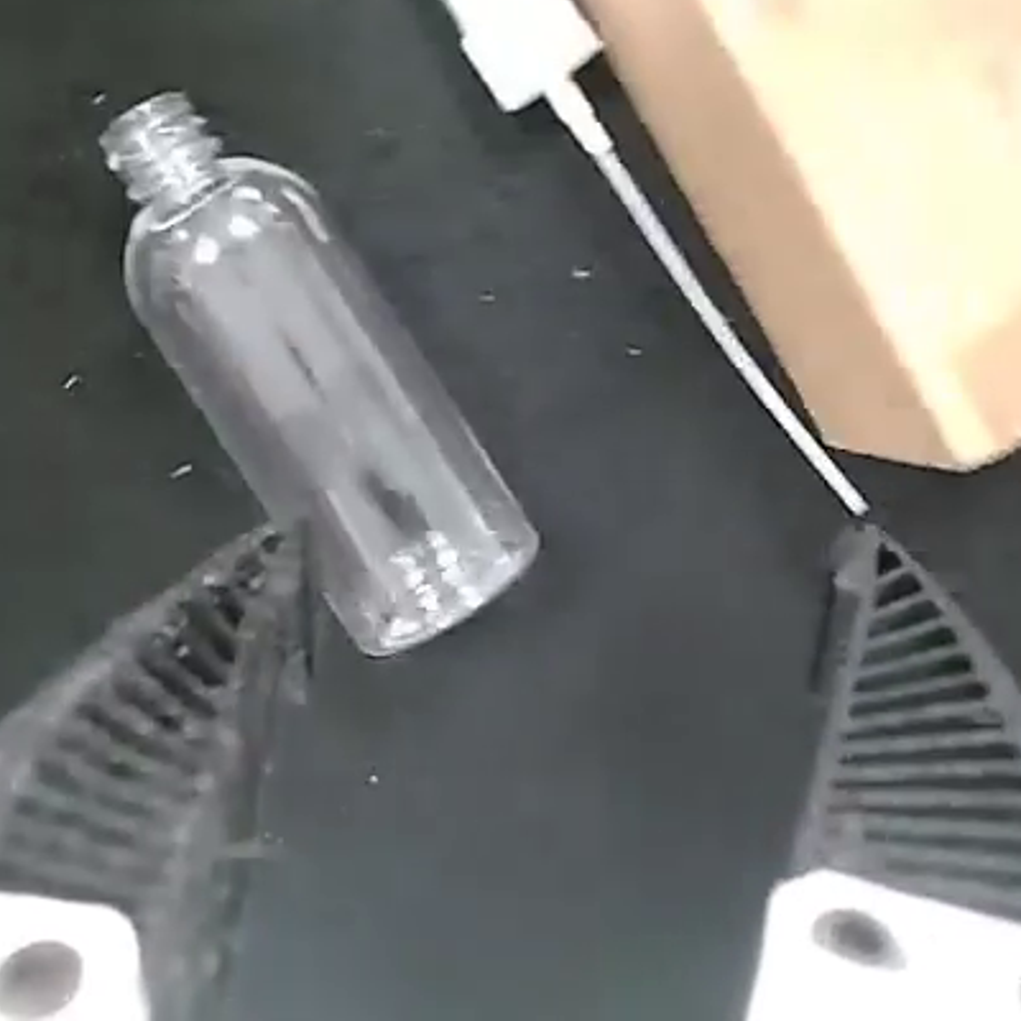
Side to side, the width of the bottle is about 0.041 m.
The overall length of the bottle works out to 0.114 m.
